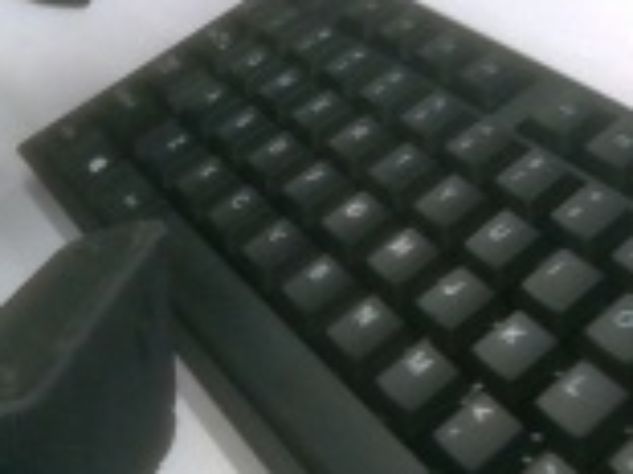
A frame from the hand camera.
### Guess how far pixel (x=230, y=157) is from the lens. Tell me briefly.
Somewhere near 0.258 m.

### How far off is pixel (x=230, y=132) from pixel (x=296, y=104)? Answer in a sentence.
The distance is about 0.021 m.

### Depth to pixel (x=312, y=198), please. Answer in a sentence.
The camera is 0.233 m from pixel (x=312, y=198).

